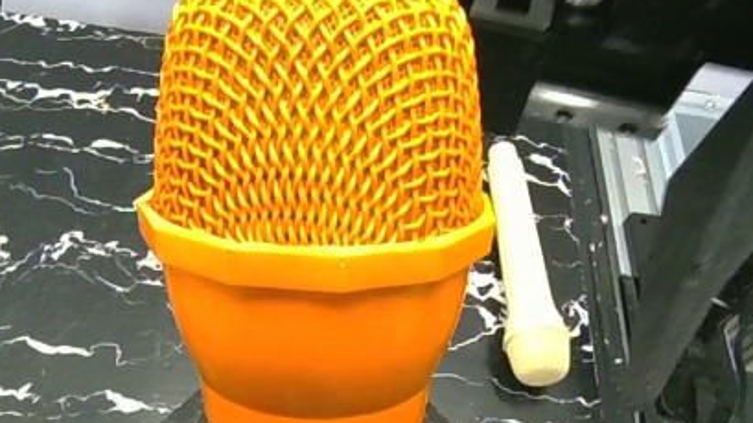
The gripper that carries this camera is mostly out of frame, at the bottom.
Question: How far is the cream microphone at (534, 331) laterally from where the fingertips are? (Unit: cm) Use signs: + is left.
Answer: -15.6

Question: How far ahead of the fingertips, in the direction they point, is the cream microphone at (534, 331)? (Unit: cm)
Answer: 25.1

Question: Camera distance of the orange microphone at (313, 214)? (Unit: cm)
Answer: 8.8

